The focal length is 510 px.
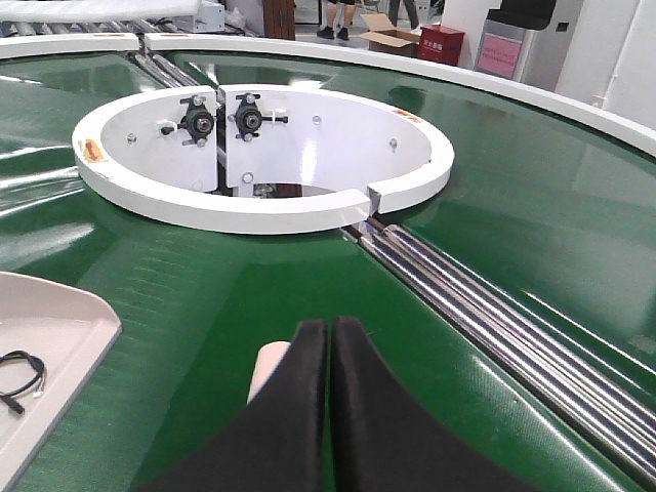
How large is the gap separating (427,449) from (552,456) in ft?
1.352

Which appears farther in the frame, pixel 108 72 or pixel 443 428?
pixel 108 72

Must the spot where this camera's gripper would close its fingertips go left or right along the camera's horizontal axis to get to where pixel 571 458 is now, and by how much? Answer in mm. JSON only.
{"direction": "right", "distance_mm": 195}

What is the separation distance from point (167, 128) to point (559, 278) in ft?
2.483

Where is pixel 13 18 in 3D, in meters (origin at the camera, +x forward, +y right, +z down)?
(1.748, -1.075, -0.720)

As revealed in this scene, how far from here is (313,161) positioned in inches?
46.56

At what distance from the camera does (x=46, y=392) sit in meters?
0.412

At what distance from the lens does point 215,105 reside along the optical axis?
1.076 meters

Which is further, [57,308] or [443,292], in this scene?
[443,292]

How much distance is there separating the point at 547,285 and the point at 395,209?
0.745 feet

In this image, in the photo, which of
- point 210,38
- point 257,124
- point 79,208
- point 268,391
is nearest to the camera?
point 268,391

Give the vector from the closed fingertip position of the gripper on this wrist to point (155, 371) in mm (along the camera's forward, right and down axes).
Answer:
(325, -151, 95)

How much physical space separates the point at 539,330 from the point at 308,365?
52.1 cm

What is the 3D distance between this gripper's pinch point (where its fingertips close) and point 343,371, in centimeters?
2.8

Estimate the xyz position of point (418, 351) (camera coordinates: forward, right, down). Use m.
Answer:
(0.503, 0.090, 0.121)

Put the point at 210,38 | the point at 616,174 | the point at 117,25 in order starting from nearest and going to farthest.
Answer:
the point at 616,174 < the point at 210,38 < the point at 117,25

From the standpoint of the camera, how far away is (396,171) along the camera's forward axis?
3.459 ft

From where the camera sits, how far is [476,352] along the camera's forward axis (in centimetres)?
50.9

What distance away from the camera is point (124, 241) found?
2.012ft

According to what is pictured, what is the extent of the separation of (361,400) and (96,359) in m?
0.431

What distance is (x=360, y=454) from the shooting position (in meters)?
0.068

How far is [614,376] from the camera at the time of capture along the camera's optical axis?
501 millimetres

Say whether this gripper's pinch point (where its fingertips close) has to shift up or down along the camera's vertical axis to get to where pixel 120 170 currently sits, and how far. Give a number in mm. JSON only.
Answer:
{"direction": "up", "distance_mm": 109}

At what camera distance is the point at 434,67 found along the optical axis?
61.44 inches

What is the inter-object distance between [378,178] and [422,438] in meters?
1.049

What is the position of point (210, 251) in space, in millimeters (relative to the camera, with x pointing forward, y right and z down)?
(612, -141, 27)

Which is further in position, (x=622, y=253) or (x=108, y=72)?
(x=108, y=72)
